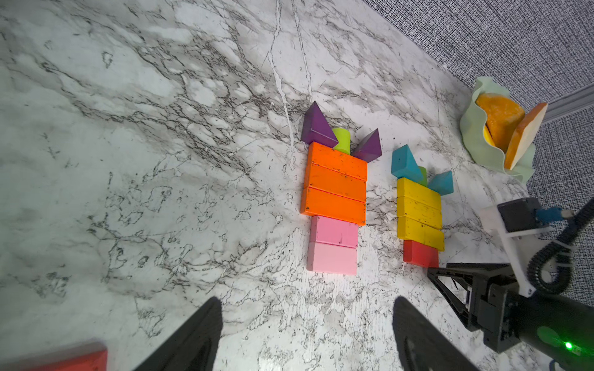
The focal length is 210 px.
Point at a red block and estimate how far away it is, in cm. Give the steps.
Location: (421, 255)
Endpoints: (418, 265), (424, 244)
Size in pixels = sqrt((424 - 418)**2 + (265 - 244)**2) = 22 px
Physical size ~ 3.2 cm
Distance = focal length * physical size / size in pixels = 210 * 3.2 / 22 = 30.5 cm
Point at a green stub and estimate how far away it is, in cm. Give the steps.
Location: (343, 135)
Endpoints: (341, 128), (341, 151)
Size in pixels = 151 - 128 = 23 px
Physical size ~ 3.1 cm
Distance = focal length * physical size / size in pixels = 210 * 3.1 / 23 = 28.3 cm
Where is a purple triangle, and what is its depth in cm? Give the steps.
Location: (316, 132)
Endpoints: (301, 137), (327, 122)
Size in pixels = sqrt((327 - 301)**2 + (137 - 122)**2) = 30 px
Physical size ~ 3.7 cm
Distance = focal length * physical size / size in pixels = 210 * 3.7 / 30 = 25.9 cm
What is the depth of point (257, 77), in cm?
26.3
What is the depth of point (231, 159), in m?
0.23
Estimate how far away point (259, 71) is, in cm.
26.6
